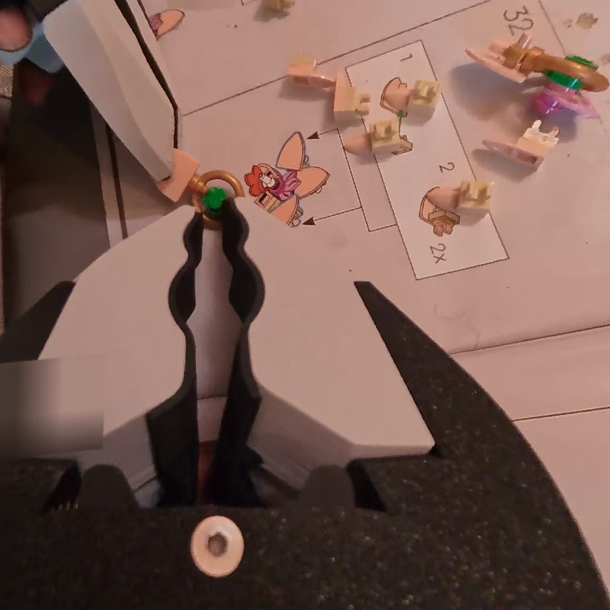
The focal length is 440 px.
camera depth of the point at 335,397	0.075m
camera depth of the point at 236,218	0.116m
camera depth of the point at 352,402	0.075m
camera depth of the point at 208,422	0.142m
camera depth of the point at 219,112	0.148m
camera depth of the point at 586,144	0.134m
